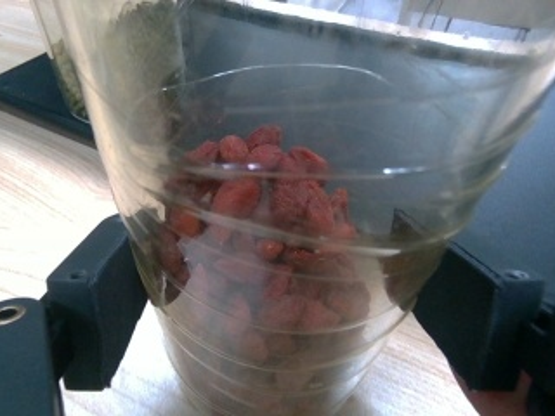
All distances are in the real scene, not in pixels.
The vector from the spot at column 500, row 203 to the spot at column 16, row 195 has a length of 22.4 cm.
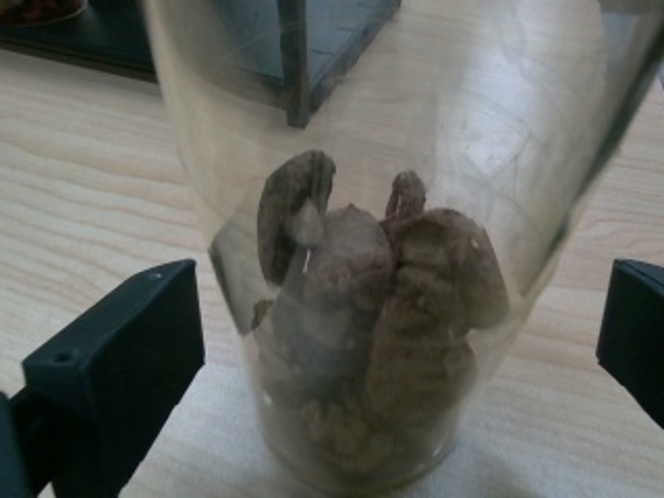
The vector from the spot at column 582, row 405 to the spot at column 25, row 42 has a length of 33.1 cm.
